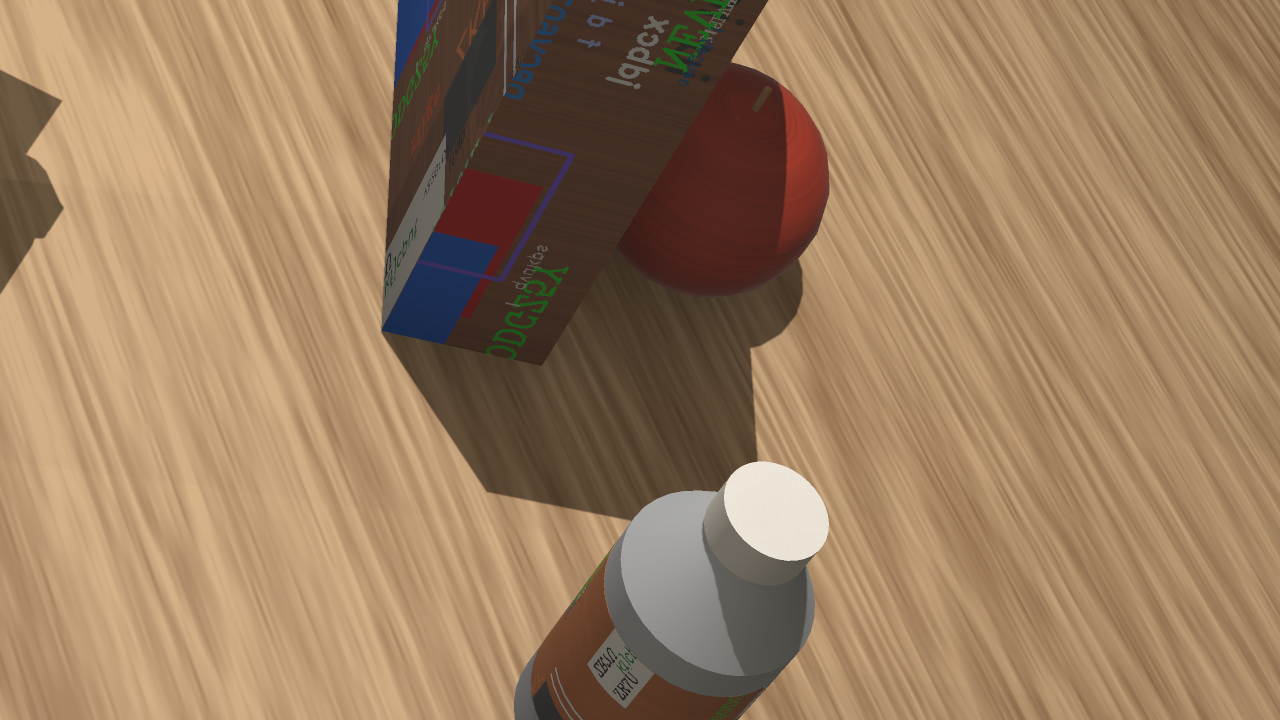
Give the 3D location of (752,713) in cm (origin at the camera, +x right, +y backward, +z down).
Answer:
(3.5, -73.0, 10.9)

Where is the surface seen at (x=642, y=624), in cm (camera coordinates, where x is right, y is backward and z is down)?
(0.1, -62.8, 7.0)

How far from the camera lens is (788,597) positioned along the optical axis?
62.8 centimetres

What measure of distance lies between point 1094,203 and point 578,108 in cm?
32.1

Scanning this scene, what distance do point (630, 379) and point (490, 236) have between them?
90 mm

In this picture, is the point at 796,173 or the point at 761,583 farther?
the point at 796,173

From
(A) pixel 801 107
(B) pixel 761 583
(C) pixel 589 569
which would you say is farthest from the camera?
(A) pixel 801 107

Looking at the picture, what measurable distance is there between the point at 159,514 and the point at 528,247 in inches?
5.39

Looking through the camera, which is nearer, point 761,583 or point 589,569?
point 761,583

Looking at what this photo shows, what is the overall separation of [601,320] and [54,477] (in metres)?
0.199

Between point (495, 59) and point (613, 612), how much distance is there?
0.167 meters

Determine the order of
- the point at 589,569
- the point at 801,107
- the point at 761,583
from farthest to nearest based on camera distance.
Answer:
the point at 801,107, the point at 589,569, the point at 761,583

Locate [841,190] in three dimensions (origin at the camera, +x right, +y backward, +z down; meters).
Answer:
(0.075, -0.880, -0.063)

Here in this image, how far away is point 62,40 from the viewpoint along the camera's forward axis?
77.8 cm

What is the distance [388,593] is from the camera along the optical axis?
704 mm

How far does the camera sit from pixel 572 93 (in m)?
0.672

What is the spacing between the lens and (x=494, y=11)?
0.704 metres

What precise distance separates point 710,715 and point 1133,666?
21.3 cm

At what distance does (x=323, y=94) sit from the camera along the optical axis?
31.82 inches

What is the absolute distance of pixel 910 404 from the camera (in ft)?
2.727

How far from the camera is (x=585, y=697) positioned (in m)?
0.659

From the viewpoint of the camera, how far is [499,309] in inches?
29.57
